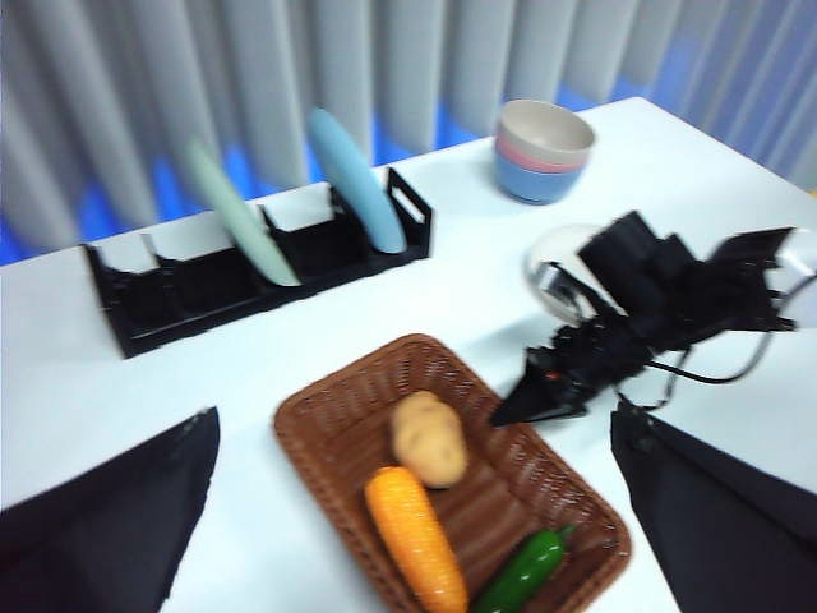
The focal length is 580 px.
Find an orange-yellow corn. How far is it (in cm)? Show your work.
Location: (410, 529)
Edges: (391, 554), (442, 531)
Span in pixels = √((442 − 391)² + (554 − 531)²) = 56 px
Actual span ≈ 4.5 cm
Depth = focal length × actual span ÷ span in pixels = 580 × 4.5 ÷ 56 = 46.6 cm
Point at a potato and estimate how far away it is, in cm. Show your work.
Location: (427, 428)
Edges: (429, 392), (429, 487)
Span in pixels = 487 − 392 = 95 px
Actual span ≈ 8.8 cm
Depth = focal length × actual span ÷ span in pixels = 580 × 8.8 ÷ 95 = 53.7 cm
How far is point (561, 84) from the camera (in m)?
1.113
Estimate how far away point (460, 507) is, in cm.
54.9
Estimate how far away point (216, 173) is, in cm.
59.4
